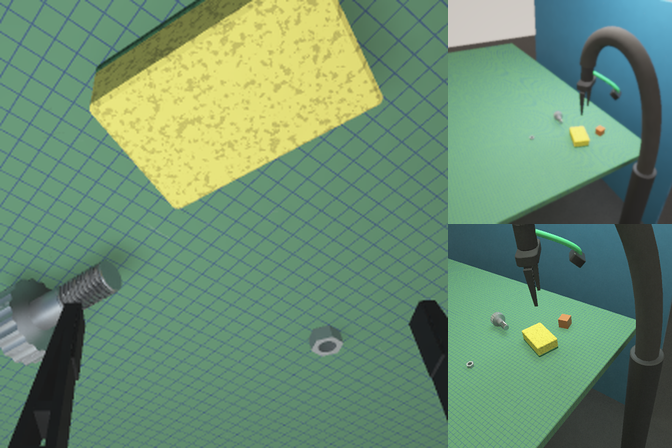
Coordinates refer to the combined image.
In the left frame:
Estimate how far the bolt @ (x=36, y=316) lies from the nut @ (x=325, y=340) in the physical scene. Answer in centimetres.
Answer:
19.2
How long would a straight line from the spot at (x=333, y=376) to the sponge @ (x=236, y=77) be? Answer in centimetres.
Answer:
28.5
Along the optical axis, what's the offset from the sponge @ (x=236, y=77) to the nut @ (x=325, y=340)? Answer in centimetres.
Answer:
16.5
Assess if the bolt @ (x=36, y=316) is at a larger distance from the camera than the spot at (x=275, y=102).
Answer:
Yes
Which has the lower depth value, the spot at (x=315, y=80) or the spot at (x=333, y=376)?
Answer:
spot at (x=315, y=80)
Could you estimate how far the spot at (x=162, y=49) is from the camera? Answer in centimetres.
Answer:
22.8
